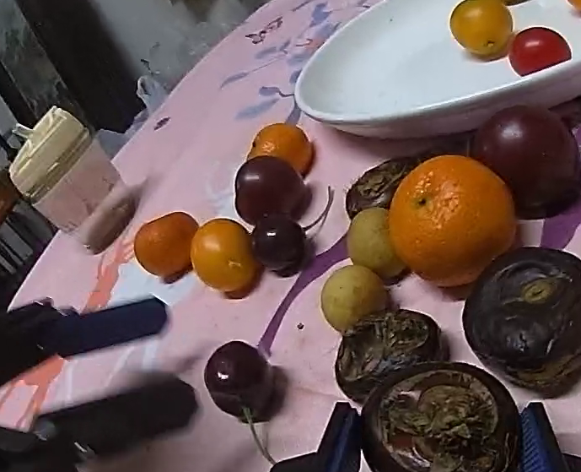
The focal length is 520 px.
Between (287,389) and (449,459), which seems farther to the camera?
(287,389)

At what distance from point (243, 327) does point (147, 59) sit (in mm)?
1689

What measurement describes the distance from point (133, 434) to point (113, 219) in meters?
0.340

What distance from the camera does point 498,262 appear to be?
14.8cm

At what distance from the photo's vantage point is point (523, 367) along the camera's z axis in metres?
0.121

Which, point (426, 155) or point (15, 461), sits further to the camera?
point (426, 155)

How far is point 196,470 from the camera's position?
0.627 feet

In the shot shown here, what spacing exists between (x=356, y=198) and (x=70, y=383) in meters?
0.227

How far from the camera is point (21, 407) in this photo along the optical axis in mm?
348

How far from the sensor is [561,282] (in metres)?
0.129

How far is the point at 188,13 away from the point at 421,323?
1572 millimetres

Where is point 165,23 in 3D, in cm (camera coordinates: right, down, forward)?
(-44.1, -68.1, 157.0)

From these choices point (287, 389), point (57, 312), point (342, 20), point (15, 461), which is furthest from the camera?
point (342, 20)

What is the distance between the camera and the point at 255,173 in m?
0.276

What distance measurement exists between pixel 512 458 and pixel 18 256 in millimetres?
3644

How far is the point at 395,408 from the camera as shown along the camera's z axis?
0.373 ft

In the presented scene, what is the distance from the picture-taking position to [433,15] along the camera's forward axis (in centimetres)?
37.6

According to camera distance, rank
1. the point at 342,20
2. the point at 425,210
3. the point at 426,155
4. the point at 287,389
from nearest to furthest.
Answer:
1. the point at 425,210
2. the point at 287,389
3. the point at 426,155
4. the point at 342,20

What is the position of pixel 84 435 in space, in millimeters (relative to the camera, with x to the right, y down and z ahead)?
(-63, 54, 136)

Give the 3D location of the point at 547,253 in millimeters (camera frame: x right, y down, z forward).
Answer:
(75, 4, 140)

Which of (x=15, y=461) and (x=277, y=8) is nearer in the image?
(x=15, y=461)

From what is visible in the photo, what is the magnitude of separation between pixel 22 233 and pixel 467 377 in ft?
11.562

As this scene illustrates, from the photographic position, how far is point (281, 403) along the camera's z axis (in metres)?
0.187
